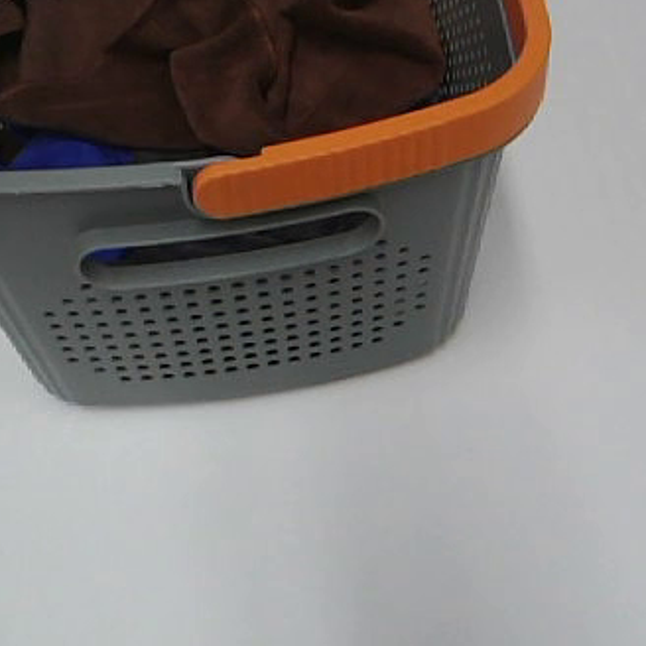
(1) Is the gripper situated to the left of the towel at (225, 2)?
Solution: No.
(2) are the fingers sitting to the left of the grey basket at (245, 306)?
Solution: No.
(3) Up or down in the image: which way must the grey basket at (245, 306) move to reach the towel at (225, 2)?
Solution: up
